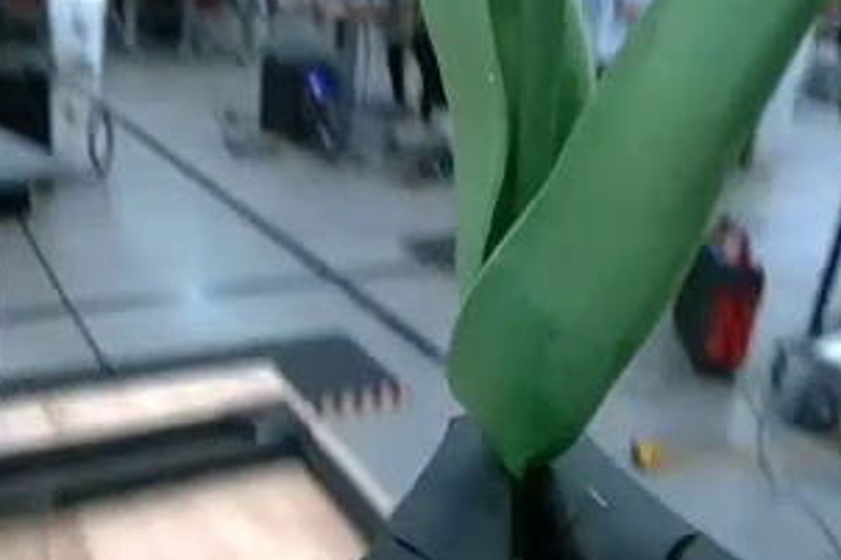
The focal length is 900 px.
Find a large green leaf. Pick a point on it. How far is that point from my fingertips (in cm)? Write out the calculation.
Where the fingertips would meet: pixel (512, 459), depth ≈ 10.9 cm
Large green leaf: pixel (577, 277), depth ≈ 8.9 cm
Ahead = object depth - fingertip depth = 8.9 - 10.9 = -2.0 cm
Right of the fingertips ≈ 0.5 cm
Down from the fingertips ≈ -2.1 cm
Straight-line distance = √(ahead² + right² + down²) = √((-2.0)² + 0.5² + (-2.1)²) = 2.9 cm
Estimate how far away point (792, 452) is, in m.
2.757
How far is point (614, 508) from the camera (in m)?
0.078
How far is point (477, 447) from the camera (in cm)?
9.4
